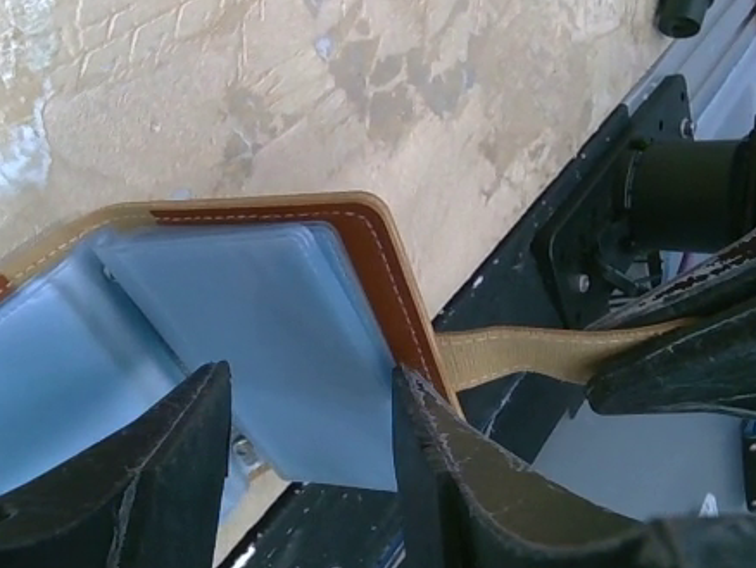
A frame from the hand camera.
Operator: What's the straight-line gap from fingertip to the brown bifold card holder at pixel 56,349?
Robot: 6.1 centimetres.
